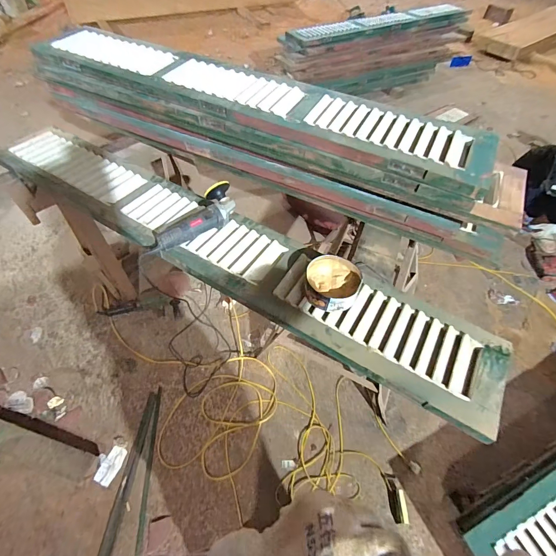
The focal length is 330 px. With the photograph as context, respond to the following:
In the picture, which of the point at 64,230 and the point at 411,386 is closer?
the point at 411,386

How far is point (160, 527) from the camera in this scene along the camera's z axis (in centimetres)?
120.8

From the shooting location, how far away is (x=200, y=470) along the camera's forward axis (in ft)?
4.363

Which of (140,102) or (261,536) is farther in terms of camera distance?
(140,102)

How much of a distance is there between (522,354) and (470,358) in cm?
115.7

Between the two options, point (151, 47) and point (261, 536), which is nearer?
point (261, 536)

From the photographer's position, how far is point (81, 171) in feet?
4.108

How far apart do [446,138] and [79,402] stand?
1.757 m

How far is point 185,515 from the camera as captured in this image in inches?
48.85

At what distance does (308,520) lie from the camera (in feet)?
0.835

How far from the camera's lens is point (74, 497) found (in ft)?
4.065

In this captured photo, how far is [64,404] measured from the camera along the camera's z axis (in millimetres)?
1470

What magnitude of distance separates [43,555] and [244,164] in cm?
156.8

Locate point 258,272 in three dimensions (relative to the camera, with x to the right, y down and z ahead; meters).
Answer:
(-0.057, -0.018, 0.974)

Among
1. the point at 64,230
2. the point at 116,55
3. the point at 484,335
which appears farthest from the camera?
the point at 64,230

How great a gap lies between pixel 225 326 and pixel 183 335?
212 millimetres

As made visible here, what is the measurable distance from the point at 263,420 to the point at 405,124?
1.241 m

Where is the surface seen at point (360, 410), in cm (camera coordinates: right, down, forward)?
(36.6, 59.2, 148.3)

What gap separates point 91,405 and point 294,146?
138.0cm

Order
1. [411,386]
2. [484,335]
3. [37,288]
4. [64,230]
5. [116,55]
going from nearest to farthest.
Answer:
[411,386] → [484,335] → [116,55] → [37,288] → [64,230]

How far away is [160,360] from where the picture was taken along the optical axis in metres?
1.586

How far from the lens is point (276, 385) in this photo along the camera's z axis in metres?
1.525

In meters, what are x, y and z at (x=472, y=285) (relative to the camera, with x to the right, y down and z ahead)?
(1.158, 0.043, 1.978)
